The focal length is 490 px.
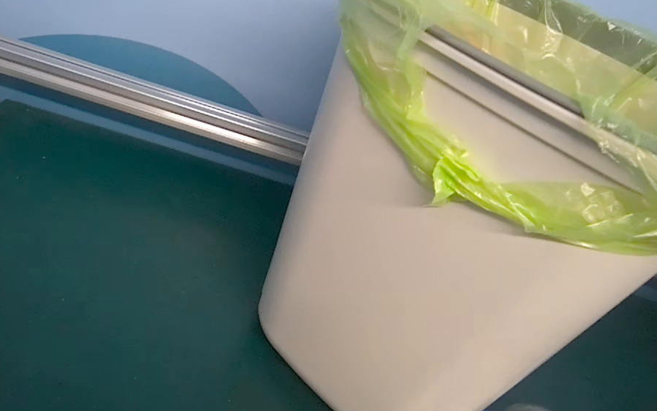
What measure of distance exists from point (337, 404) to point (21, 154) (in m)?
0.412

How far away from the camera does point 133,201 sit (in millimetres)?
516

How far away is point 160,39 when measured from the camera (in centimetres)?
54.1

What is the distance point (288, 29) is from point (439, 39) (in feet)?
1.054

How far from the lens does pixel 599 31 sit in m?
0.432

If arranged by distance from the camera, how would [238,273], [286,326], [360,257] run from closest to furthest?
[360,257] < [286,326] < [238,273]

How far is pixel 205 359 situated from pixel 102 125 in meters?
0.333

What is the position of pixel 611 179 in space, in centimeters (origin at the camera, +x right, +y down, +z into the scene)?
(12.0, -0.9, 24.8)

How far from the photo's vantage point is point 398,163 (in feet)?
0.999

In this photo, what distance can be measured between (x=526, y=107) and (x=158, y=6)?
16.29 inches

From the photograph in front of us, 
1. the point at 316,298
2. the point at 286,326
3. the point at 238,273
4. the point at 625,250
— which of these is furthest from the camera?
the point at 238,273

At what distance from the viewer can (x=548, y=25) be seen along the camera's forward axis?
1.451 ft

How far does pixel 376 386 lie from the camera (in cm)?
38.6

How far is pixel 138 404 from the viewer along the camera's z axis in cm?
35.9

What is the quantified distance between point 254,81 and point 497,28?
25.6 cm

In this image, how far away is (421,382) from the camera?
0.364m

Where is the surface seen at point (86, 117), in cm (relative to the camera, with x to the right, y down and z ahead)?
(-30.8, -10.3, 58.1)

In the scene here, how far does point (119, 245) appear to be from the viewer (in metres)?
0.464

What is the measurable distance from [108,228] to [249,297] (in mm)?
160

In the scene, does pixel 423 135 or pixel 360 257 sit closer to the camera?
pixel 423 135

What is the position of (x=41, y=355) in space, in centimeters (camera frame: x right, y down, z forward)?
(-22.9, 11.2, 35.1)

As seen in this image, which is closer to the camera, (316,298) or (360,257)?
(360,257)

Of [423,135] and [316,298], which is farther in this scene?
[316,298]
